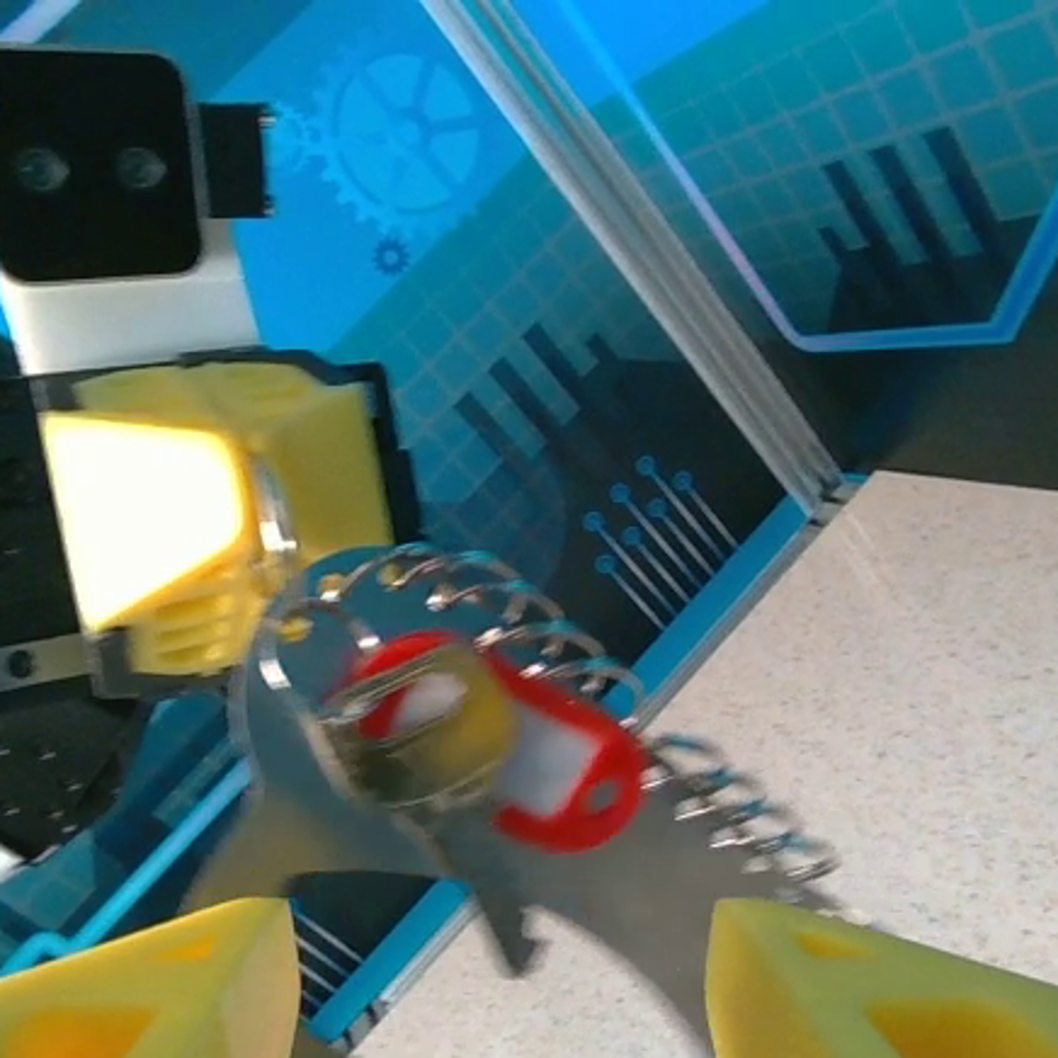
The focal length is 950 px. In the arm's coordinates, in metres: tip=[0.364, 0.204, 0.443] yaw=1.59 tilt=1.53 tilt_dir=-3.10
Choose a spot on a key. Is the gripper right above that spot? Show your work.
Key: pixel (556, 772)
Spot straight below the gripper: below the image
Gap right in the image: about 0.003 m
Gap up in the image: about 0.032 m
Image right, in the arm's axes = (cos(yaw), sin(yaw)) = (cos(1.59), sin(1.59)) = (-0.019, 1.000)
Image up, in the arm's axes = (-sin(yaw), cos(yaw)) = (-1.000, -0.019)
Move = gap right * image right + gap up * image up = 0.003 * (-0.019, 1.000) + 0.032 * (-1.000, -0.019) = (-0.032, 0.002) m
New position = tip + move = (0.364, 0.204) + (-0.032, 0.002) = (0.332, 0.206) m
Distance to move = sqrt((-0.032)^2 + 0.002^2) = 0.032 m
Lined up (within 0.02 m)? 0.032 >= 0.02, so no
